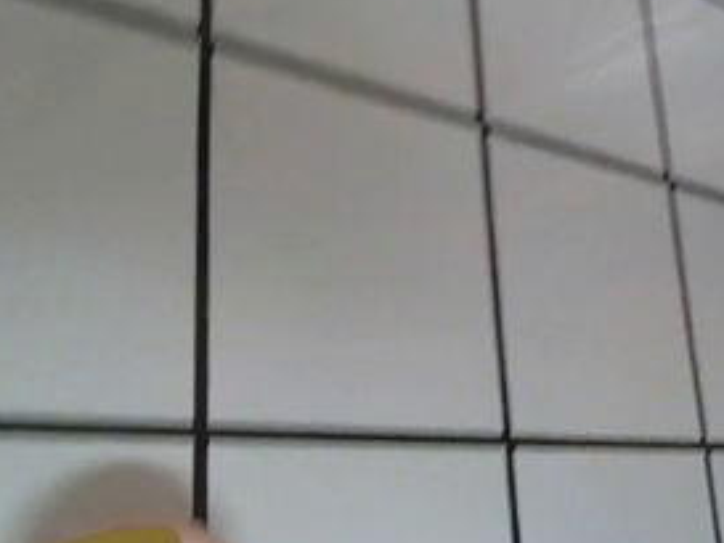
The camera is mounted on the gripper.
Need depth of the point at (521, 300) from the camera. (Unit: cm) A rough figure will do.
33 centimeters.
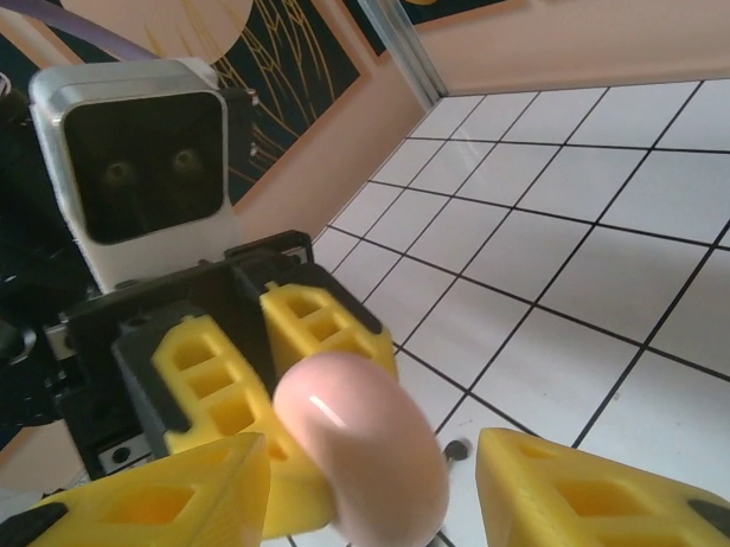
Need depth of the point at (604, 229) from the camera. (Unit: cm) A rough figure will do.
43 centimeters.
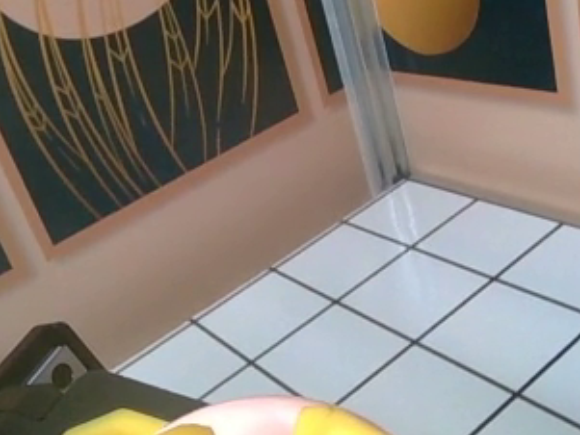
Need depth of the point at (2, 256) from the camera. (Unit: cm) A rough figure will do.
69 centimeters.
